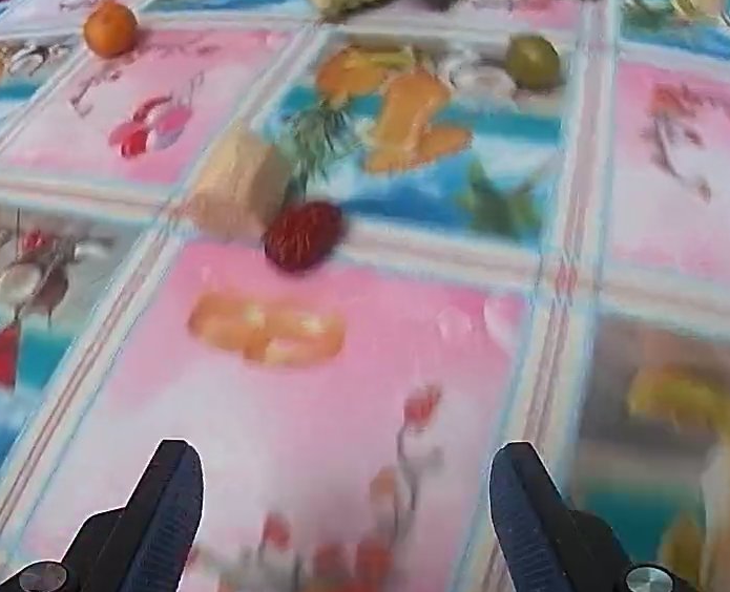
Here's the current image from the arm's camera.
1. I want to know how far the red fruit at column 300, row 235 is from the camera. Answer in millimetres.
Roughly 221 millimetres
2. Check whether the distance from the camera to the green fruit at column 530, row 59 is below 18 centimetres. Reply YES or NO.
NO
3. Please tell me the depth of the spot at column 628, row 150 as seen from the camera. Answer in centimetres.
Roughly 23.3 centimetres
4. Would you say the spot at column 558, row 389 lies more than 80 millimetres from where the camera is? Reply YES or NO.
YES
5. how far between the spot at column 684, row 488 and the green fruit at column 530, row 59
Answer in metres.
Roughly 0.180 metres
